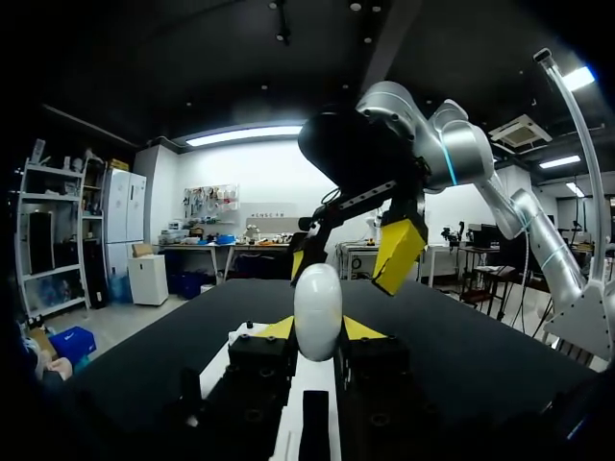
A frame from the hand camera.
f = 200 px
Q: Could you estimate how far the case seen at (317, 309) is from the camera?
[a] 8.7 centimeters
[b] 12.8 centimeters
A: a
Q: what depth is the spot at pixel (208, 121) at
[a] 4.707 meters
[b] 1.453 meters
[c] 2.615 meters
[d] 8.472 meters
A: c
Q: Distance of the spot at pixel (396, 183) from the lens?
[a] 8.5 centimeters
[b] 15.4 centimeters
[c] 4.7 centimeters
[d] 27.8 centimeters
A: b
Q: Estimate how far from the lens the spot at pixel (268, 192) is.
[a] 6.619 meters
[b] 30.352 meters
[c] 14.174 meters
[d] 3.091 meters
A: d
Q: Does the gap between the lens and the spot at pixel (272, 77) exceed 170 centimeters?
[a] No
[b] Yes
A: b
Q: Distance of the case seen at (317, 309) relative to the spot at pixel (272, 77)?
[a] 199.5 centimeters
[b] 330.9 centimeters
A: b
